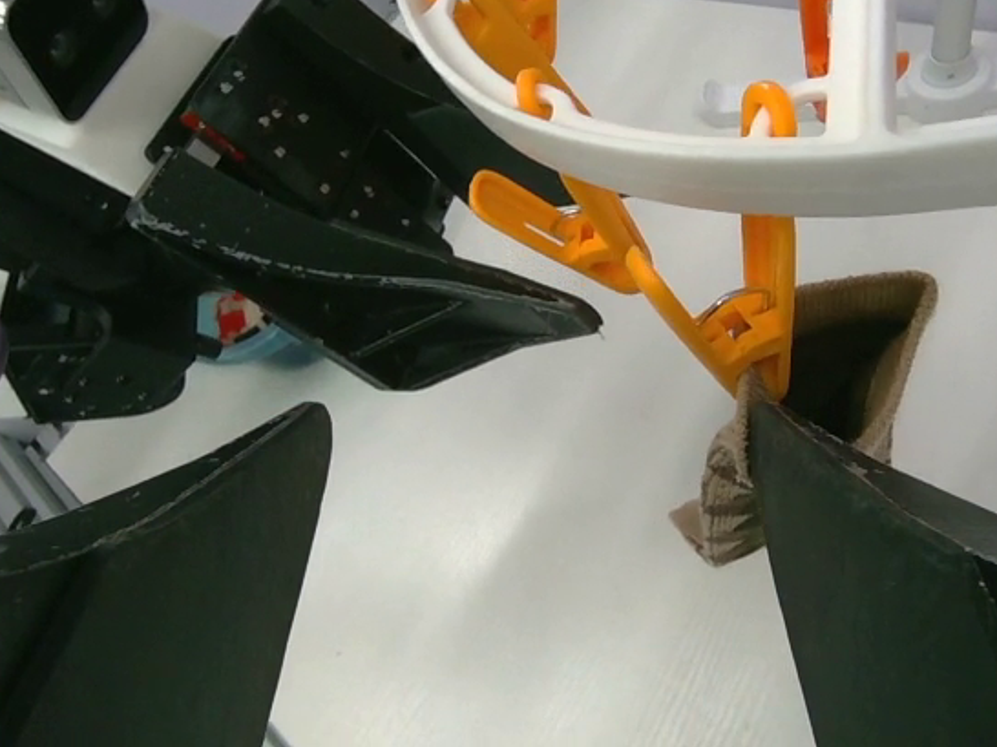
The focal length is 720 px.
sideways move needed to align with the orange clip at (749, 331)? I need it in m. 0.045 m right.
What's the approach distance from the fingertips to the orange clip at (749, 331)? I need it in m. 0.016 m.
